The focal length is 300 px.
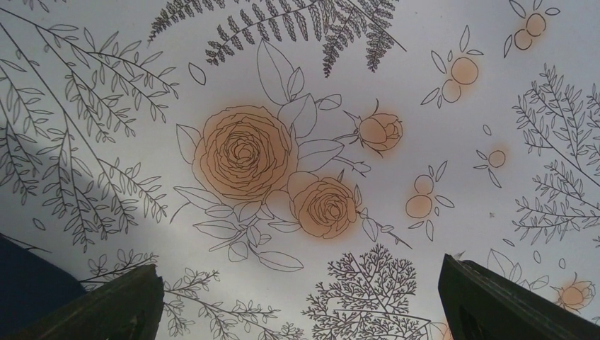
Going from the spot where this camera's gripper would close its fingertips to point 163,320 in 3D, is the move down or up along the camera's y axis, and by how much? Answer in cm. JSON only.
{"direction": "down", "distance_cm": 3.0}

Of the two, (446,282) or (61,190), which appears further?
(61,190)

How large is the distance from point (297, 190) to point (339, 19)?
0.231 ft

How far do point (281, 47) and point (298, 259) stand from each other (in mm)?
88

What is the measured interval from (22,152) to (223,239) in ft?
0.265

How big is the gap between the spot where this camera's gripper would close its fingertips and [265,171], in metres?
0.048

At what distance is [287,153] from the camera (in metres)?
0.125

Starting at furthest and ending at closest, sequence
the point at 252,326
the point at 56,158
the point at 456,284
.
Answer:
the point at 252,326 → the point at 56,158 → the point at 456,284

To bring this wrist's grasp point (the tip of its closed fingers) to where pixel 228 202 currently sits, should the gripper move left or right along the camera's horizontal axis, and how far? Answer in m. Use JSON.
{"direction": "left", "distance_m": 0.032}

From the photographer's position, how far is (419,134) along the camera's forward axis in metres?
0.131

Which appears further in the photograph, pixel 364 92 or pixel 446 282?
pixel 364 92

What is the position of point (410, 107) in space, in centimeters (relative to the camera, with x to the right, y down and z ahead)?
(4.6, -2.8, 12.8)

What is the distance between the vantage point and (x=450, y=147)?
0.439ft

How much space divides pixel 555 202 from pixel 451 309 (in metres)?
0.096

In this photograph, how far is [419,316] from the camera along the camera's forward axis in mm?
147

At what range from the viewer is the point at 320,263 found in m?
0.135

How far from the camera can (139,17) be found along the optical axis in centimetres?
10.9

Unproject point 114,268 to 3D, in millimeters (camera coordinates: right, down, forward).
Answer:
(-76, 39, 123)

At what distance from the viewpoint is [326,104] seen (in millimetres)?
124

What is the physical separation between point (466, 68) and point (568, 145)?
6.5 centimetres

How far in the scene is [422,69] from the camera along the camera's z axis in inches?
4.97

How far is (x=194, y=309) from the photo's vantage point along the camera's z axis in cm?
13.1

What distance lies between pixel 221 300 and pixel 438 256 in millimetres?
101

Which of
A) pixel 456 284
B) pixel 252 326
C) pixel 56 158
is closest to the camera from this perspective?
pixel 456 284

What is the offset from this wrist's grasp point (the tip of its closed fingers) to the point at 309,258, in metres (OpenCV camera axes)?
(0.002, 0.004, 0.039)

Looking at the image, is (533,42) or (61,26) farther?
(533,42)

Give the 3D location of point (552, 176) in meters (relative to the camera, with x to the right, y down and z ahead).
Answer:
(0.119, 0.002, 0.143)
